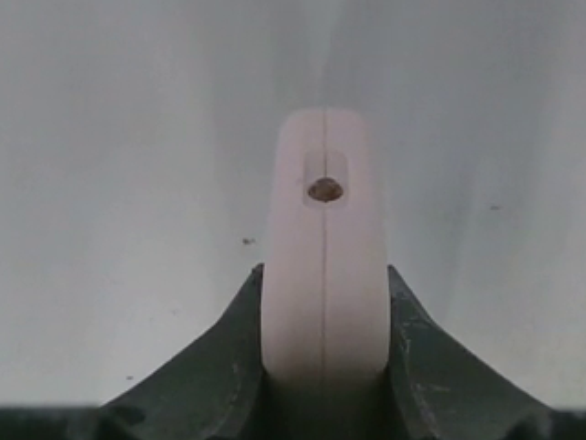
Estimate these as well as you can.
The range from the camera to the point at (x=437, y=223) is 15.7 cm.
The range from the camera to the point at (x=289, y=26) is 15.6 cm.
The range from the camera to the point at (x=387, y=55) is 14.8 cm.
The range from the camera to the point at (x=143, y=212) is 19.4 cm.
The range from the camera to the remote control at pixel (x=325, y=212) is 10.4 cm.
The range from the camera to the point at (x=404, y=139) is 15.3 cm.
